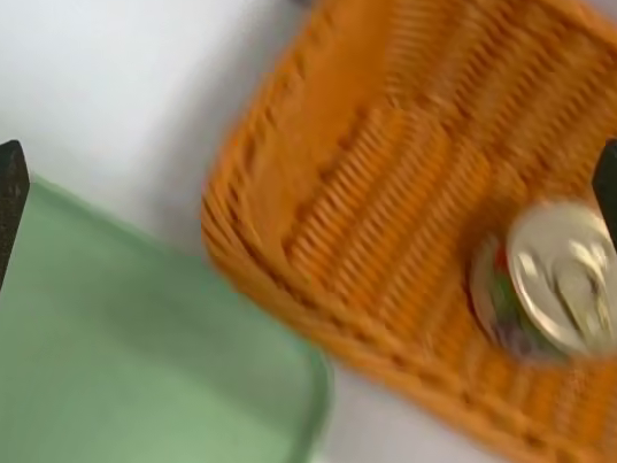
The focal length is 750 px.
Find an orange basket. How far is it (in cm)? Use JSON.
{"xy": [449, 95], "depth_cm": 36.5}
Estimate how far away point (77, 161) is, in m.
0.330
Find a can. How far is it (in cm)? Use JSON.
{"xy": [546, 279], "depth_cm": 30.5}
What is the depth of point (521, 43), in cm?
33.5
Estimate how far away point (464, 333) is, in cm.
32.9
